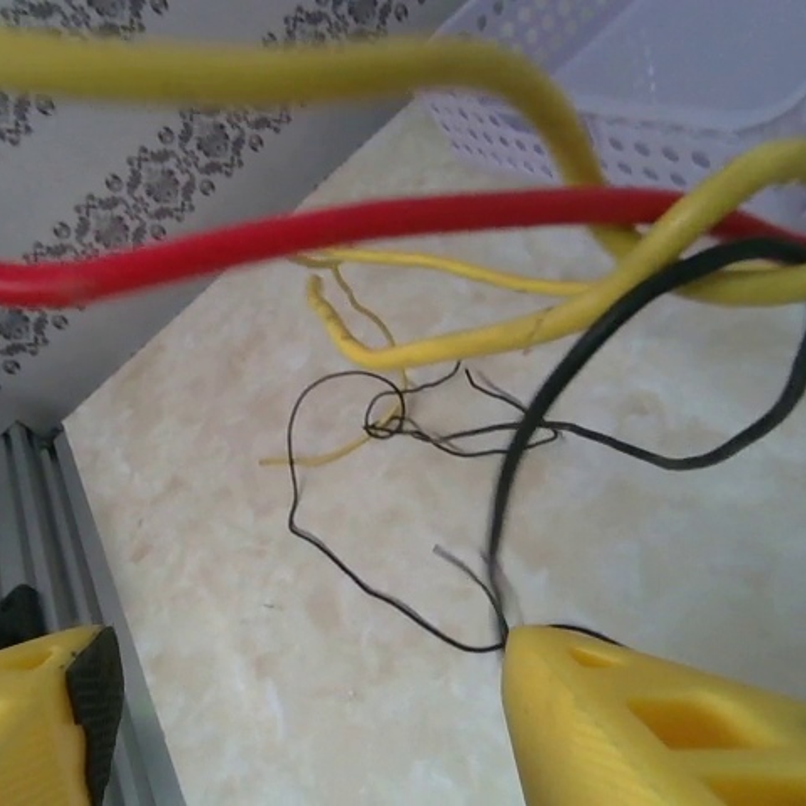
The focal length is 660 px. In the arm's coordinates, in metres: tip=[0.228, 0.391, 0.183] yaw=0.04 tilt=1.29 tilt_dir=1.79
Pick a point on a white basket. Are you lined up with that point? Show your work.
White basket: at (679, 84)
Where the gripper would land if it went straight down: below the picture
Gap right in the picture ≈ 0.165 m
Gap up in the picture ≈ 0.369 m
Picture right, in the arm's axes = (cos(yaw), sin(yaw)) = (cos(0.04), sin(0.04)) = (0.999, 0.040)
Picture up, in the arm's axes = (-sin(yaw), cos(yaw)) = (-0.040, 0.999)
Move = gap right × picture right + gap up × picture up = 0.165 × (0.999, 0.040) + 0.369 × (-0.040, 0.999) = (0.150, 0.375) m
Target = tip + move = (0.228, 0.391) + (0.150, 0.375) = (0.378, 0.766) m
Distance to move = √(0.150² + 0.375²) = 0.404 m
Lined up (within 0.02 m)? 0.404 ≥ 0.02, so no
